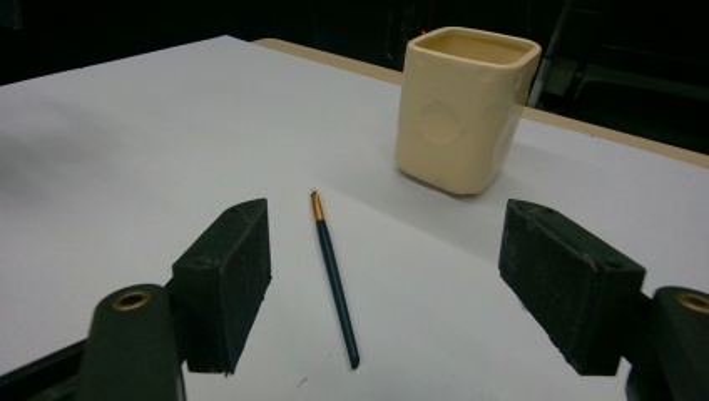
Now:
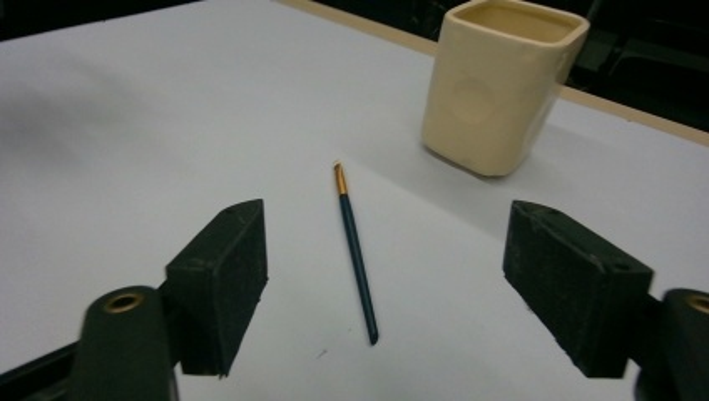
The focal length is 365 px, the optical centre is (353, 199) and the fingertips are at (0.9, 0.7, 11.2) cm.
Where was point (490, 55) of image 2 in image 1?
[451, 79]
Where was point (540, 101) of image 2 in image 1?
[503, 119]
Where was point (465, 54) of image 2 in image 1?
[428, 79]
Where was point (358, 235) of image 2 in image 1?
[336, 260]
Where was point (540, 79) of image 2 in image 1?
[500, 98]
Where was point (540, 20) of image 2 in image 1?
[497, 46]
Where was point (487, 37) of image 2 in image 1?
[447, 62]
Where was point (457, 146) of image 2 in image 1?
[430, 167]
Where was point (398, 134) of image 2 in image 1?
[373, 160]
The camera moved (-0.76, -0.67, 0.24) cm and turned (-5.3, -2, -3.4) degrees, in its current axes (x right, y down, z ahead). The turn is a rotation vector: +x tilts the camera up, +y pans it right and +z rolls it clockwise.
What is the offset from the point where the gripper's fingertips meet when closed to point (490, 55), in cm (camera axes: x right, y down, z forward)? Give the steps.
In image 1: (451, 79)
Lens distortion: small, but the parallax is too slight for a reliable depth
Depth ~ 23.2 cm
Right of the camera = (x - centre x) * depth / focal length = (490 - 353) * 23.2 / 365 = 8.7 cm
Down from the camera = (y - centre y) * depth / focal length = (55 - 199) * 23.2 / 365 = -9.2 cm
Offset = (right, down, depth) - fingertips = (8.7, -9.2, 23.2) - (0.9, 0.7, 11.2) = (7.8, -9.9, 12.0) cm
Between the fingers? no
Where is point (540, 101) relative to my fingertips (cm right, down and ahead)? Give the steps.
In image 1: (503, 119)
Lens distortion: small, but the parallax is too slight for a reliable depth
Depth ~ 24.1 cm
Right of the camera ~ 12.5 cm
Down from the camera ~ -6.6 cm
Offset = (right, down, depth) - fingertips = (12.5, -6.6, 24.1) - (0.9, 0.7, 11.2) = (11.6, -7.3, 12.9) cm
Between the fingers? no
